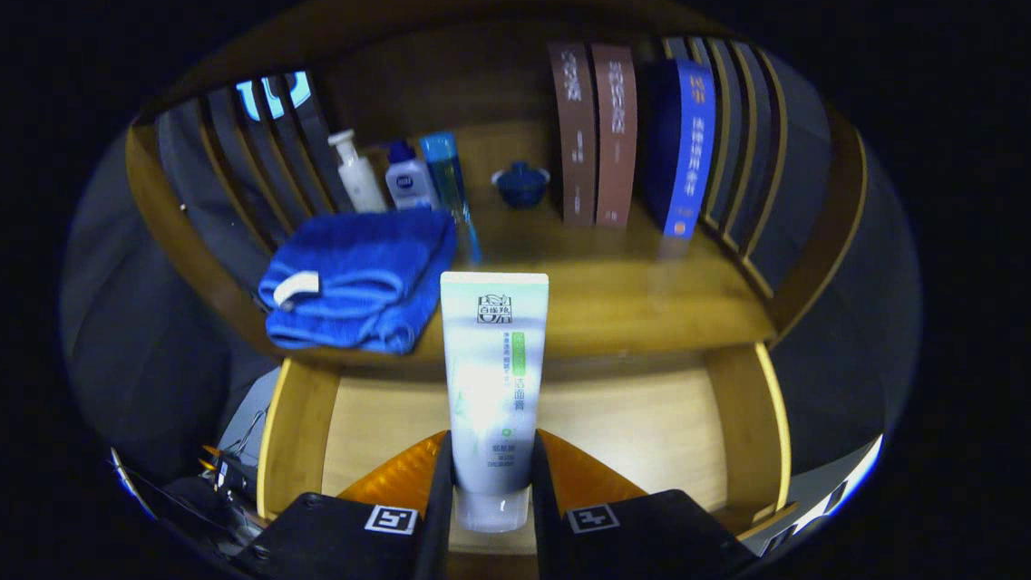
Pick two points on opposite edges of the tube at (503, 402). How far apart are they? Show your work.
Actual size ~ 3.6 cm
Endpoints: (449, 402), (538, 402)
Size in pixels = 538 - 449 = 89 px
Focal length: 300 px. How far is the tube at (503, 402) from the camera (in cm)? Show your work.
Distance from the camera = focal length * actual size / size in pixels = 300 * 3.6 / 89 = 12.1 cm
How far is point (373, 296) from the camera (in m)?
0.229
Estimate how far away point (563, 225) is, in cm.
33.5
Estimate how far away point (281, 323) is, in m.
0.230
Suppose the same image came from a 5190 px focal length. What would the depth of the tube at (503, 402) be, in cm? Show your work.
Distance from the camera = focal length * actual size / size in pixels = 5190 * 3.6 / 89 = 209.9 cm
